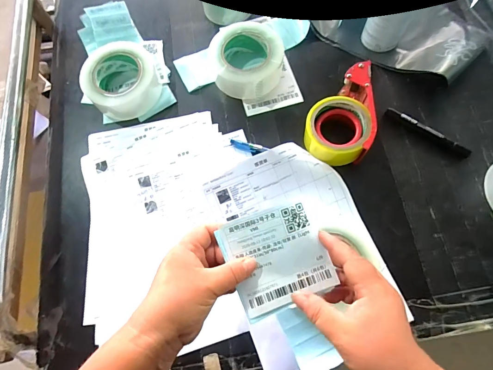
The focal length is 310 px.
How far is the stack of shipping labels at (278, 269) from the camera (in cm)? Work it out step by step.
Edge pixels: (255, 212), (292, 303)
True span parallel to the image plane ~ 10.1 cm
Span in the image = sqrt((292 - 255)**2 + (303 - 212)**2) = 98 px
Depth = focal length * true span / span in the image = 310 * 10.1 / 98 = 31.9 cm
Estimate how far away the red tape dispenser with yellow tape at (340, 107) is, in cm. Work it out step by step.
Edge pixels: (357, 62), (356, 162)
True span parallel to the image plane ~ 15.7 cm
Span in the image = sqrt((357 - 356)**2 + (162 - 62)**2) = 100 px
Depth = focal length * true span / span in the image = 310 * 15.7 / 100 = 48.7 cm
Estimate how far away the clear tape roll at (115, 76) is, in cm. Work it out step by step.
Edge pixels: (79, 84), (162, 84)
True span parallel to the image plane ~ 14.2 cm
Span in the image = 162 - 79 = 83 px
Depth = focal length * true span / span in the image = 310 * 14.2 / 83 = 53.0 cm
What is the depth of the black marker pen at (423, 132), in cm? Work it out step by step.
Edge pixels: (386, 109), (469, 155)
True span parallel to the image plane ~ 14.9 cm
Span in the image = sqrt((469 - 386)**2 + (155 - 109)**2) = 95 px
Depth = focal length * true span / span in the image = 310 * 14.9 / 95 = 48.6 cm
